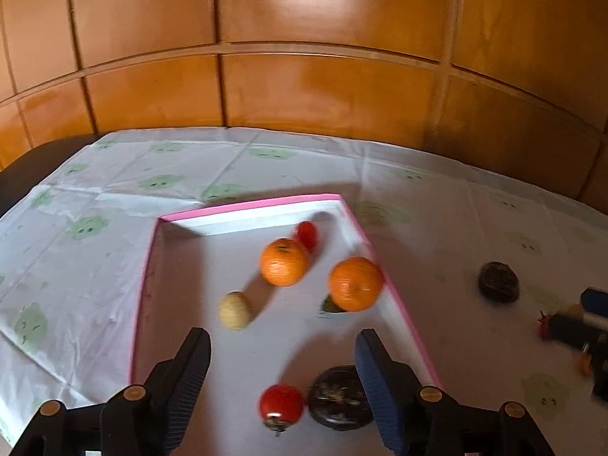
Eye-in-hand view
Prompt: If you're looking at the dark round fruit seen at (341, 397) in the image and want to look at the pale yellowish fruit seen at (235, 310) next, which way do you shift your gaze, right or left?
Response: left

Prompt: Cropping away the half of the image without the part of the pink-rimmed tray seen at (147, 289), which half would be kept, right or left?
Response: left

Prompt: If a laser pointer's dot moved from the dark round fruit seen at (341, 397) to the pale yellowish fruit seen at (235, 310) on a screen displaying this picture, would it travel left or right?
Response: left

